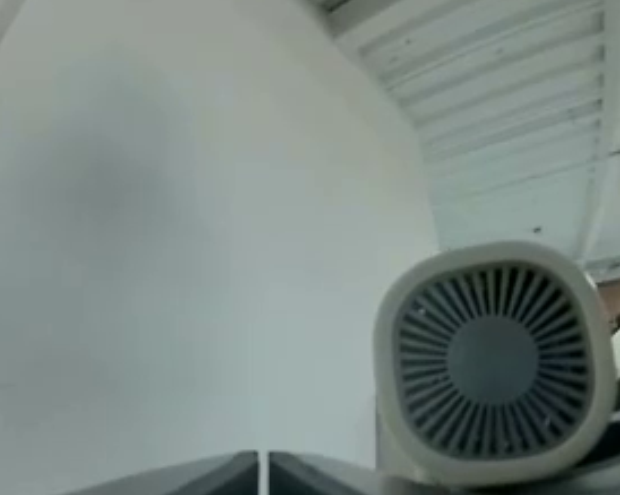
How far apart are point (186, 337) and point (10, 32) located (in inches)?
20.99

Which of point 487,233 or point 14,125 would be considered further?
point 487,233

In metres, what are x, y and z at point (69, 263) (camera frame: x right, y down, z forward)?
(-0.299, 0.014, 0.364)

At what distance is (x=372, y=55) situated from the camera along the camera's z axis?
1644mm

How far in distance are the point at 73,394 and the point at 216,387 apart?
0.725ft

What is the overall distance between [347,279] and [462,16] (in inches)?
55.67

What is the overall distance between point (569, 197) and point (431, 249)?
2411mm

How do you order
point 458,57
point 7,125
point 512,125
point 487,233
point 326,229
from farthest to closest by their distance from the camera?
point 487,233, point 512,125, point 458,57, point 326,229, point 7,125

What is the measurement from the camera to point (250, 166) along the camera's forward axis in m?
0.71

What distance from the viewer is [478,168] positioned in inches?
103.49

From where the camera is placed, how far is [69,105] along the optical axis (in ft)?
1.34

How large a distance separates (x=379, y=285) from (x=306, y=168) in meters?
0.44

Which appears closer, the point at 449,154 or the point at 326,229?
the point at 326,229

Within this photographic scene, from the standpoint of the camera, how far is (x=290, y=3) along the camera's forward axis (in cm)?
114.5

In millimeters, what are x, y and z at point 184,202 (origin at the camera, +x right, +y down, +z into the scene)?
(-206, -78, 541)

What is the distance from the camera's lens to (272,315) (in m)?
0.64

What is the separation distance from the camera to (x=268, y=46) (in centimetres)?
91.3

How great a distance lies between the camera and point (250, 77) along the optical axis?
31.30 inches

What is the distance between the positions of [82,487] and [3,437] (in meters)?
0.11

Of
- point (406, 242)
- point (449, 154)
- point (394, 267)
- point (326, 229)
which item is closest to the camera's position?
point (326, 229)

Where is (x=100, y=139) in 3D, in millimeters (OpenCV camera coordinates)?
(-302, -168, 442)

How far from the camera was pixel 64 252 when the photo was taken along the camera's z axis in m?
0.36
